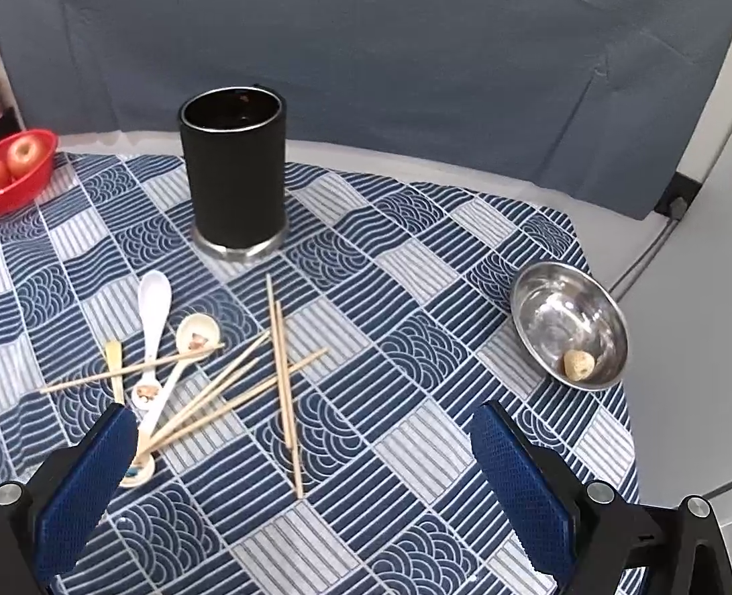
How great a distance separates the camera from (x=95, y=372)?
0.328m

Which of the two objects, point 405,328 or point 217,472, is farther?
point 405,328

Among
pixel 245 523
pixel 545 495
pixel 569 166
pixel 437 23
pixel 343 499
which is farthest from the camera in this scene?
pixel 569 166

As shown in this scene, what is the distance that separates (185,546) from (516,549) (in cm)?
27.8

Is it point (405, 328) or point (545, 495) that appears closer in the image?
point (545, 495)

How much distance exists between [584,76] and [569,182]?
0.595 ft

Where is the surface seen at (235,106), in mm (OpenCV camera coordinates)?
(-132, -203, 387)

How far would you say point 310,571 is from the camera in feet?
0.878

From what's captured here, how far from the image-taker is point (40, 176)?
430 mm

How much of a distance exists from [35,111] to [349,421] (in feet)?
2.431

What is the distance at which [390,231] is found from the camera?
1.635 feet

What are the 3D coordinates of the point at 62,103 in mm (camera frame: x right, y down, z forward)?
(-501, -337, 503)

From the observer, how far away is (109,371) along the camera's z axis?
0.322 metres

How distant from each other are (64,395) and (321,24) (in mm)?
510

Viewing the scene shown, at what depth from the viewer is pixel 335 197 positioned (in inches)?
20.35

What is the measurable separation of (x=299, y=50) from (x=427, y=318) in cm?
36.9

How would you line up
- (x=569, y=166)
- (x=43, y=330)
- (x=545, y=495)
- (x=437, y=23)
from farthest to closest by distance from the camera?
(x=569, y=166)
(x=437, y=23)
(x=43, y=330)
(x=545, y=495)

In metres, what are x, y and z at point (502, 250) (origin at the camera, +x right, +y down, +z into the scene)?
(0.176, -0.058, 0.509)

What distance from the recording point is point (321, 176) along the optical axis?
0.541 m

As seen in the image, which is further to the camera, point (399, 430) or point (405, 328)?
point (405, 328)

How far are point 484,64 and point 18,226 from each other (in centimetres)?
66.8

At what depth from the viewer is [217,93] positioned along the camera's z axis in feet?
1.205

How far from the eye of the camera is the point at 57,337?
0.338 m
